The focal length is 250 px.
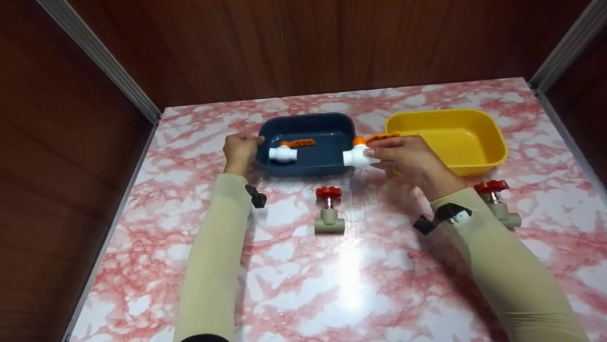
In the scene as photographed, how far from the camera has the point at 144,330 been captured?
19.92 inches

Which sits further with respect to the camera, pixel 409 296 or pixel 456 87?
pixel 456 87

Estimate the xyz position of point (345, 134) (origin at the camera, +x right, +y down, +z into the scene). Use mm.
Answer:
(124, -104, 667)

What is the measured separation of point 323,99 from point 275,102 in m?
0.154

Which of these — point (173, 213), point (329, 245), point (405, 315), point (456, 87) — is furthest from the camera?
point (456, 87)

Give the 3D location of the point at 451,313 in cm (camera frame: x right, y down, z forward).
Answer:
(27.6, 25.2, 45.0)

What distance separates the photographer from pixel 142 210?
25.70 inches

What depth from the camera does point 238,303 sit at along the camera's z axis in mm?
508

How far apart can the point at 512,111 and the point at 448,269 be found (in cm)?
47.2

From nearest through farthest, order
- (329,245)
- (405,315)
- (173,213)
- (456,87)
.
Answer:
1. (405,315)
2. (329,245)
3. (173,213)
4. (456,87)

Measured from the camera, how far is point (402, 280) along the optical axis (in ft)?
1.598

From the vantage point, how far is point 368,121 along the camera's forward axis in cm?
70.1

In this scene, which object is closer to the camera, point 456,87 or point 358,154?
point 358,154

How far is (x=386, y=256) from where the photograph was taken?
51.3cm

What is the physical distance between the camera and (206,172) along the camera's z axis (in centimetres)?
69.0

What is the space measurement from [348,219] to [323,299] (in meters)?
0.174

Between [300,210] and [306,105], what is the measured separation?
13.50 inches

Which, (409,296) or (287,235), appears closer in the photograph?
(409,296)

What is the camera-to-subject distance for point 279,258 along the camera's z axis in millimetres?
541

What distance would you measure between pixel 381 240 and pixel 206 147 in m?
0.539

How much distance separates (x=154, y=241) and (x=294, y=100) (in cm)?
54.9

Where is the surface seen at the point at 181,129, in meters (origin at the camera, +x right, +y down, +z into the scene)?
(-0.371, -0.137, 0.788)

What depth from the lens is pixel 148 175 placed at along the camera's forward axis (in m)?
0.711
